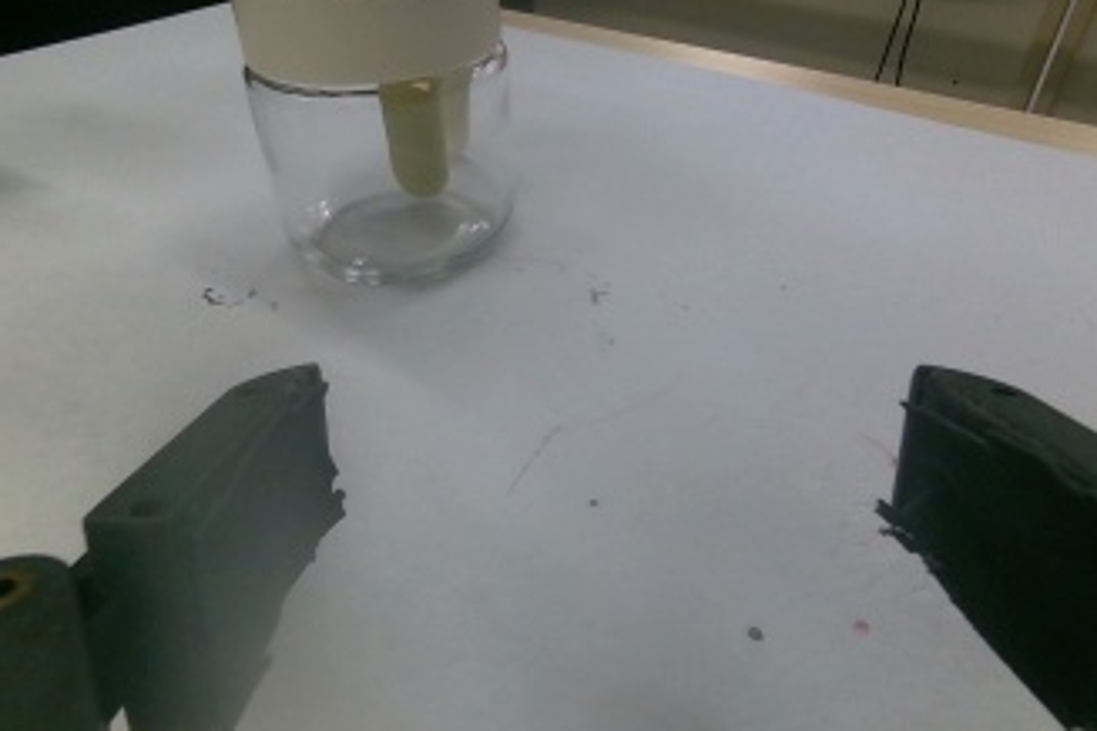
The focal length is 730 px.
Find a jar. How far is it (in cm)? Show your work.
Position in the image: (384, 139)
Opposite edges: (251, 121), (506, 113)
Size in the image = sqrt((506 - 251)^2 + (121 - 113)^2) = 255 px
Actual size: about 8.0 cm
Distance = focal length * actual size / size in the image = 730 * 8.0 / 255 = 22.9 cm
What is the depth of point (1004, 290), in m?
0.240
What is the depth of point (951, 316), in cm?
22.9
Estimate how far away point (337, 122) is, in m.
0.212
